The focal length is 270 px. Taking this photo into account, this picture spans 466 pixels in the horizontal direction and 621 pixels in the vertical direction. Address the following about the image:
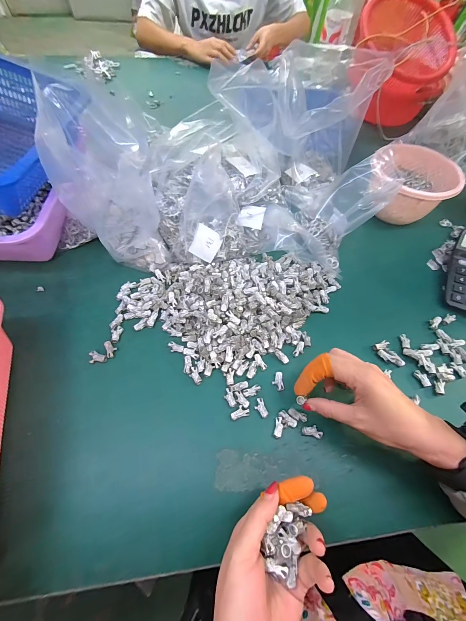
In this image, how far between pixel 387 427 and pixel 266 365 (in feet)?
0.48

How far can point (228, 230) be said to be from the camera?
0.42 meters

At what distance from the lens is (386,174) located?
0.42 m

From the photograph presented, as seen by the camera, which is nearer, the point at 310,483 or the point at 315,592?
the point at 310,483

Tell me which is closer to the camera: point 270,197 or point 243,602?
point 243,602

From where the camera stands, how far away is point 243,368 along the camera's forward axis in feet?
1.13

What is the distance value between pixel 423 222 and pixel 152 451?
24.33 inches

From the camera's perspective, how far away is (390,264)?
18.37 inches

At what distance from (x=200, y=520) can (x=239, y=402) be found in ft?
0.39

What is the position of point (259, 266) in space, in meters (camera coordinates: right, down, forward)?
(0.040, -0.065, 0.402)

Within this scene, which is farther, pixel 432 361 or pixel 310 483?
pixel 432 361

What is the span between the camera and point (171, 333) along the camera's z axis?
1.203ft

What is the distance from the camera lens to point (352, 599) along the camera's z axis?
26.0 centimetres

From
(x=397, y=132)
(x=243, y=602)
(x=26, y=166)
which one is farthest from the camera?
(x=397, y=132)

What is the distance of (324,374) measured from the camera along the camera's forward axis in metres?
0.27

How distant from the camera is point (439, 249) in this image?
48.6cm

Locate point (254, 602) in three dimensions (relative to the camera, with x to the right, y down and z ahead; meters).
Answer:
(0.015, 0.207, 0.191)

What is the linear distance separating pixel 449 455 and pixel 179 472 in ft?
0.84

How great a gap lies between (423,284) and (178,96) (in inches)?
30.29

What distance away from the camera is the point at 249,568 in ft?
0.66

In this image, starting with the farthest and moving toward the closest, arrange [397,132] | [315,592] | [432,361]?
1. [397,132]
2. [432,361]
3. [315,592]

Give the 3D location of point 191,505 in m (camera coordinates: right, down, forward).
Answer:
(-0.042, 0.196, 0.272)

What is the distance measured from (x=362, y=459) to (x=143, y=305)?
33.3 cm
